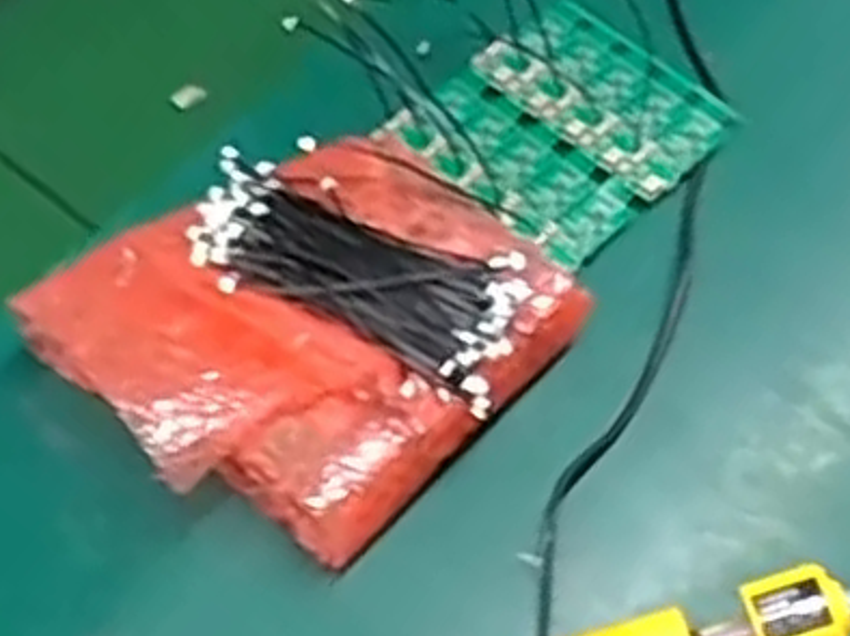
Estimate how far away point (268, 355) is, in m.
0.55
